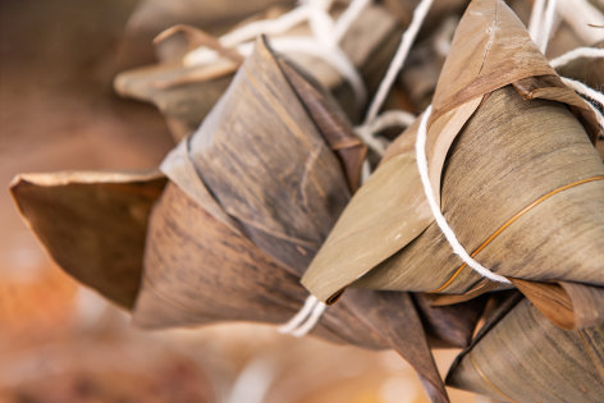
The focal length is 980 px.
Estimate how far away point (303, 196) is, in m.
0.28
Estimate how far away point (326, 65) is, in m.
0.32
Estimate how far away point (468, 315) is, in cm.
27.2
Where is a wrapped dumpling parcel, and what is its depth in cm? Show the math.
Pixel: (492, 189)
Endpoints: (417, 289), (568, 87)
Size in pixels = sqrt((568 - 417)^2 + (289 - 87)^2) = 252 px
Physical size: about 6.0 cm
Depth = focal length * physical size / size in pixels = 980 * 6.0 / 252 = 23.3 cm
